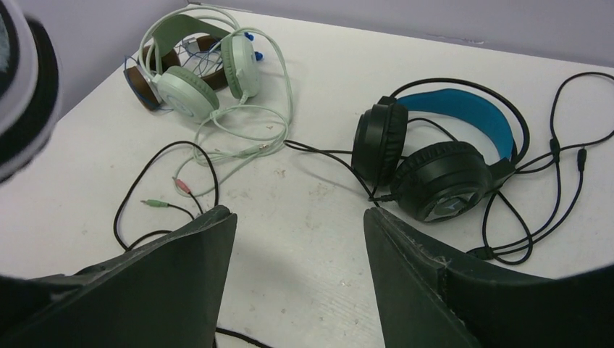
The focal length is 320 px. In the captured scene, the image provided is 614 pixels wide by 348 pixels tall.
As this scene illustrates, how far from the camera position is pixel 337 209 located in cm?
41.0

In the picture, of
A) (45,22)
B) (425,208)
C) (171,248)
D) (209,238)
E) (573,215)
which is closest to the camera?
(171,248)

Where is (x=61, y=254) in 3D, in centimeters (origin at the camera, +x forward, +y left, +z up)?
(45.7, 35.9, -12.0)

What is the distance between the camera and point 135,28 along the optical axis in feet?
2.46

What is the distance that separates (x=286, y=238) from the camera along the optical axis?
402 millimetres

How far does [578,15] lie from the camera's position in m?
0.43

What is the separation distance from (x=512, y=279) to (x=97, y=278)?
0.269ft

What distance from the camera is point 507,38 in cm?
49.7

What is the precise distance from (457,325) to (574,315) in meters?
0.03

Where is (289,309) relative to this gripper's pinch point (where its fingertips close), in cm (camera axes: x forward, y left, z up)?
(20.4, 1.4, -13.5)

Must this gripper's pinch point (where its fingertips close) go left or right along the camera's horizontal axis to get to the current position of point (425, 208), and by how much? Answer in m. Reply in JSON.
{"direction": "right", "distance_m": 0.127}

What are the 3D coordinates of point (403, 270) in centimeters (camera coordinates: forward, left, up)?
(9.3, -2.9, -2.9)

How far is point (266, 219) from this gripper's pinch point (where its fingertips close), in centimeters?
28.2

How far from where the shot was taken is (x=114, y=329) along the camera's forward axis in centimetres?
5.9

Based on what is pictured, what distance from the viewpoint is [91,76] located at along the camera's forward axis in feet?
2.31

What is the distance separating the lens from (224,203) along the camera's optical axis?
1.478 feet

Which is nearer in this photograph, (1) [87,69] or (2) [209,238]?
(2) [209,238]

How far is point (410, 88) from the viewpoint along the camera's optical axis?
50.0 cm

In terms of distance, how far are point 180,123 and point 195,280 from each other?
0.52 metres

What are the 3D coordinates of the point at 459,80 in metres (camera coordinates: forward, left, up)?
(0.439, -0.217, 0.130)

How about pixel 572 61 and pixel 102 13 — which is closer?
pixel 572 61

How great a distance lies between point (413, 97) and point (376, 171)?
0.489 ft

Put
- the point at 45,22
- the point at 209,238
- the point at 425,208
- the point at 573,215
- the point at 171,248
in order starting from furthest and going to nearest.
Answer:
1. the point at 45,22
2. the point at 573,215
3. the point at 425,208
4. the point at 209,238
5. the point at 171,248

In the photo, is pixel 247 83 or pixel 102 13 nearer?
pixel 247 83

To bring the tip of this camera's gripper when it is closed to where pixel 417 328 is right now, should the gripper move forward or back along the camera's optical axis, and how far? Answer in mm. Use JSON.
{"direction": "back", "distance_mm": 67}

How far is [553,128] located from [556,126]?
1.4 centimetres

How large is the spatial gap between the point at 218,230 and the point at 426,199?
0.811 feet
